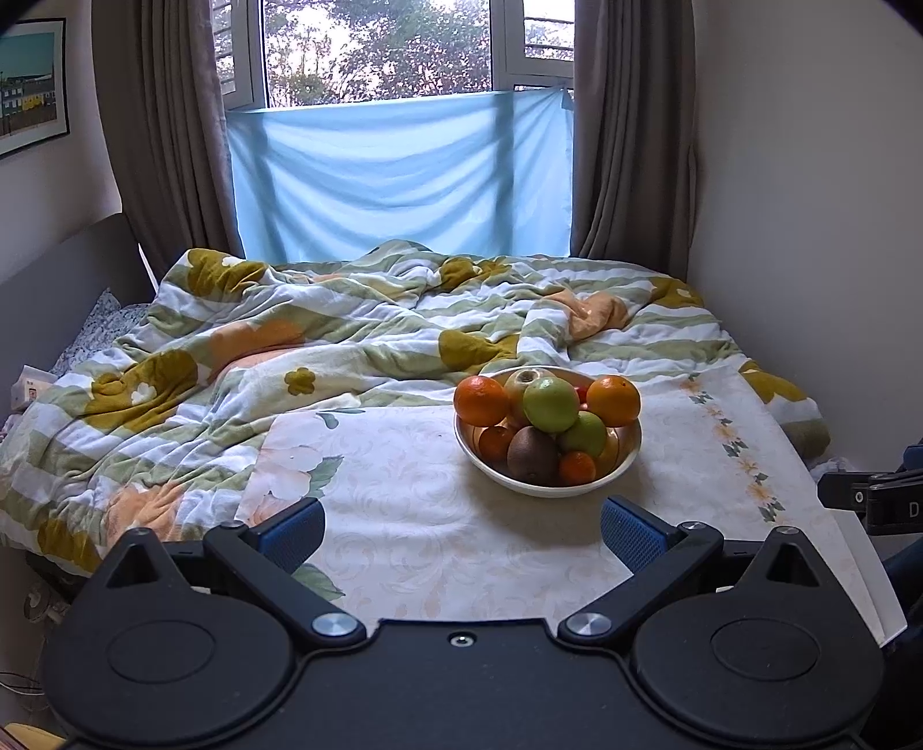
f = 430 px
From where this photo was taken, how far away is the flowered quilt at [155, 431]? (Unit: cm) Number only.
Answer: 76.2
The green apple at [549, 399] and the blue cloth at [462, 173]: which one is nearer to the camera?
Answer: green apple
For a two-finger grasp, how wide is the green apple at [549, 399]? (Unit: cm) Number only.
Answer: 5.4
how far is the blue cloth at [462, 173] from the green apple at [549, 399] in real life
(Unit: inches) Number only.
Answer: 52.7
